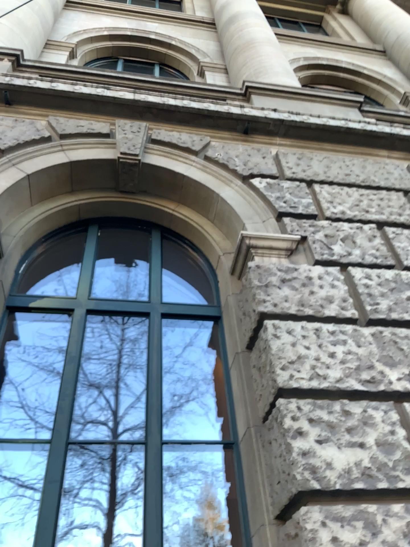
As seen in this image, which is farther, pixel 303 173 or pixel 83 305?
pixel 303 173

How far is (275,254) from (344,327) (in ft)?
2.40

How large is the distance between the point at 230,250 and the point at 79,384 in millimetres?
1497

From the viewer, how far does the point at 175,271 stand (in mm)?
4625

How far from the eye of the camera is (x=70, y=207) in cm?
370

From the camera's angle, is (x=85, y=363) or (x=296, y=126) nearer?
(x=85, y=363)

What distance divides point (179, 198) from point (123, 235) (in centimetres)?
71

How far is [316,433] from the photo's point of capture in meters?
2.19

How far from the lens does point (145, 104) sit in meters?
4.18

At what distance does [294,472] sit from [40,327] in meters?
3.18

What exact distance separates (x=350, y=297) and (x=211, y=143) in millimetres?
1954

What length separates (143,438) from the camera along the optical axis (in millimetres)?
2721

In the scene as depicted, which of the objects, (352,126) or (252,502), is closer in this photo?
(252,502)

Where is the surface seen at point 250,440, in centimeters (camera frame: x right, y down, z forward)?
(26, 98, 262)

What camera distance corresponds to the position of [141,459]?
266 cm

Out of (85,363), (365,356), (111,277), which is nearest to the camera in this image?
(365,356)

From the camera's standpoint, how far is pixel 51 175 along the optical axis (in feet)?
11.8

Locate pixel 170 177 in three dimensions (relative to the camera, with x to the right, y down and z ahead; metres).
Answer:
(-0.28, -0.77, 3.88)

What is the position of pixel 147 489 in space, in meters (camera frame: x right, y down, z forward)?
(-0.31, 1.21, 2.52)

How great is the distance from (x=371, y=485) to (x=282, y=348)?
78 centimetres

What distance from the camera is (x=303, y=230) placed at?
11.1 feet

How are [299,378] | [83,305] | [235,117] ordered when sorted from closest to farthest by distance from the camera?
[299,378] < [83,305] < [235,117]

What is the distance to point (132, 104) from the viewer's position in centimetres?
416
